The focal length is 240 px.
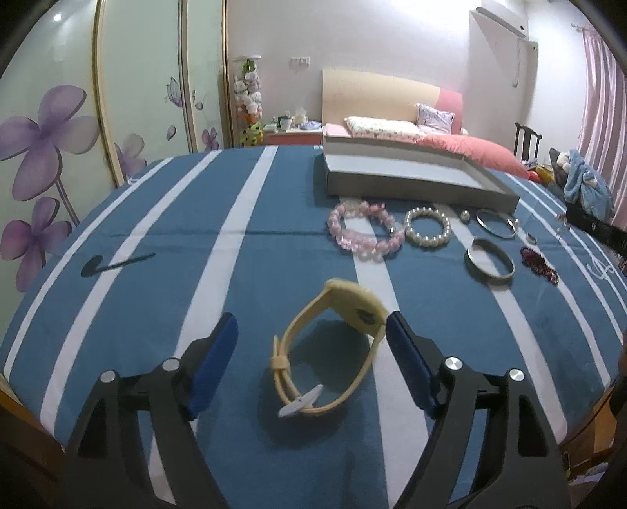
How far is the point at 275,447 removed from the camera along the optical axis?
9.7cm

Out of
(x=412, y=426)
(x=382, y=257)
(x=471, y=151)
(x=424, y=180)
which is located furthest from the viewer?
(x=471, y=151)

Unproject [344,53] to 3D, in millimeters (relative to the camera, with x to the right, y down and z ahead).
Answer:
(287, -1848, 1607)

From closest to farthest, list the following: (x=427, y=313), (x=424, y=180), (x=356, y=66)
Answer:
(x=427, y=313), (x=424, y=180), (x=356, y=66)

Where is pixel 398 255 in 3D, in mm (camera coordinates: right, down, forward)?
(80, 1, 216)

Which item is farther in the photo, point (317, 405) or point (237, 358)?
point (237, 358)

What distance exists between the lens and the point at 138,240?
0.229 meters

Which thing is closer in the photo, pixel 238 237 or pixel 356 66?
pixel 238 237

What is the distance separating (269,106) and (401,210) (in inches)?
86.26

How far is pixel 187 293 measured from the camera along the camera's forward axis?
0.175 meters

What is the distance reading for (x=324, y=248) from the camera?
222 mm

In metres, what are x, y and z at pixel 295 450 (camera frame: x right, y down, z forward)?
(-0.009, 0.103, 0.096)

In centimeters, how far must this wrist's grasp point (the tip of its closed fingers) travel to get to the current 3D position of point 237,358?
5.7

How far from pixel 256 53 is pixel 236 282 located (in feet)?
7.776

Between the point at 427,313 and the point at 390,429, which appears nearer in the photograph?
the point at 390,429

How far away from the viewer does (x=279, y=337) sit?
152mm

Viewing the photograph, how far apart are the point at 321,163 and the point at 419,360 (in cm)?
37.8

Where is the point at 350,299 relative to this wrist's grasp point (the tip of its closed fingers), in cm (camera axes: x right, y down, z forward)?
(2.2, -0.9, 0.6)

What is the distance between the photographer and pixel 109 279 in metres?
0.180

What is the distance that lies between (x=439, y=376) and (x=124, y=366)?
190 mm

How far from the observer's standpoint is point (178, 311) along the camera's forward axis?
161 millimetres

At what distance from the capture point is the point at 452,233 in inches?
9.74

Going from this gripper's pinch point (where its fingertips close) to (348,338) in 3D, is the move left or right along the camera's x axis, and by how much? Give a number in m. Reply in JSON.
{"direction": "right", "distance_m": 0.024}

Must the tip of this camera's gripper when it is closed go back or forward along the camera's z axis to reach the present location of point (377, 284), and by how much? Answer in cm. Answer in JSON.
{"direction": "forward", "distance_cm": 5.8}

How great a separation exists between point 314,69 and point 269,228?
2229 mm

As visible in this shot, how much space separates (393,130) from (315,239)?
1.859 m

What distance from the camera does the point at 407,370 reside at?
8.1cm
